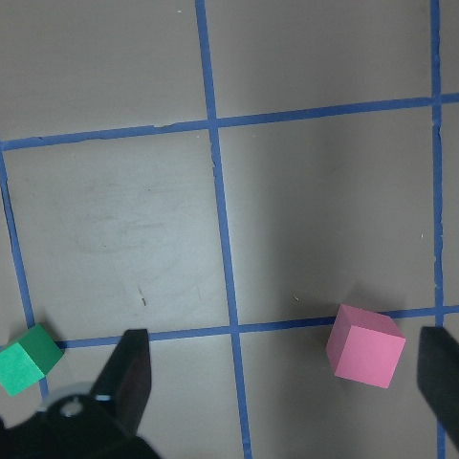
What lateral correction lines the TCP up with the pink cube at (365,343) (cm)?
It comes to 9.9 cm to the right.
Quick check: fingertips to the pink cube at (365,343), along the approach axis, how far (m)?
Around 0.276 m forward.
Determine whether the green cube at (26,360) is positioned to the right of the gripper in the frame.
no
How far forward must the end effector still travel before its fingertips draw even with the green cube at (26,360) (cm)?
Around 28.1 cm forward.
